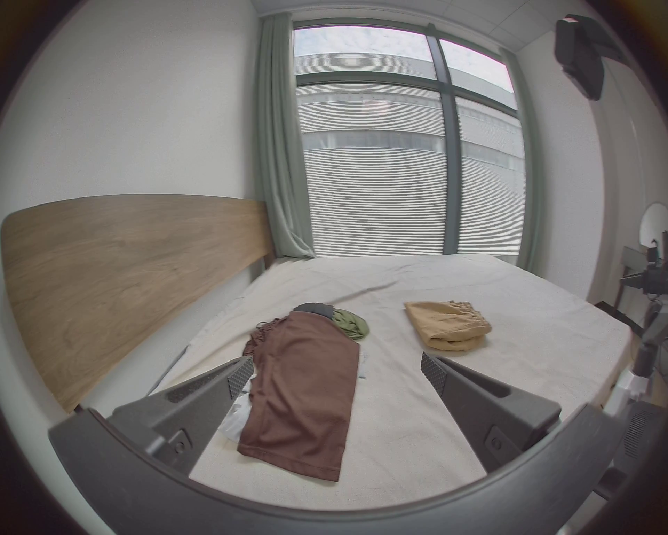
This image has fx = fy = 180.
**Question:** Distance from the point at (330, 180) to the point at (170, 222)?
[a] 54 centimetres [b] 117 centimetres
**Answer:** b

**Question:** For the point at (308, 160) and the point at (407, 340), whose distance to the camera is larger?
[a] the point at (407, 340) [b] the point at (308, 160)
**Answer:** b

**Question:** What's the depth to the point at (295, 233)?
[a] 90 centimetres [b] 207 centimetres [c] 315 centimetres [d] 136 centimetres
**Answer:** d

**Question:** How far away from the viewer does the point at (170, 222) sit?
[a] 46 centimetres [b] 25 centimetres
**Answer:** a

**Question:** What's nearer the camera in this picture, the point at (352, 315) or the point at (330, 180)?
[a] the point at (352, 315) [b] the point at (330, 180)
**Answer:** a

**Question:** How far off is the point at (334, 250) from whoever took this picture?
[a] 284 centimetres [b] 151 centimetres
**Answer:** b

